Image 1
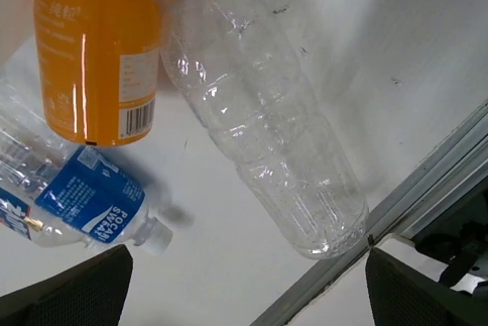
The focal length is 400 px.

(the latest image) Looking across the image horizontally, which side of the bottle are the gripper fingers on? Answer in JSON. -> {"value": "right"}
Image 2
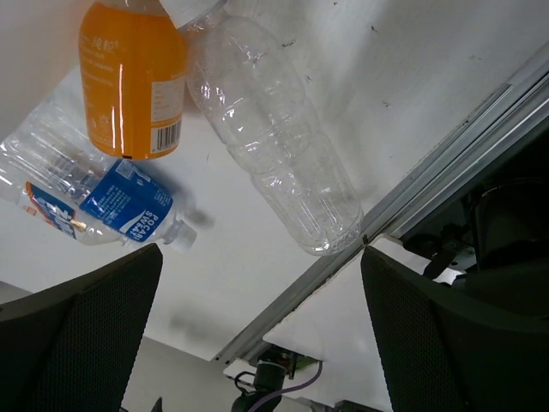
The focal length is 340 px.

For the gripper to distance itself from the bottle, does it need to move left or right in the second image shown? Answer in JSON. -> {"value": "right"}
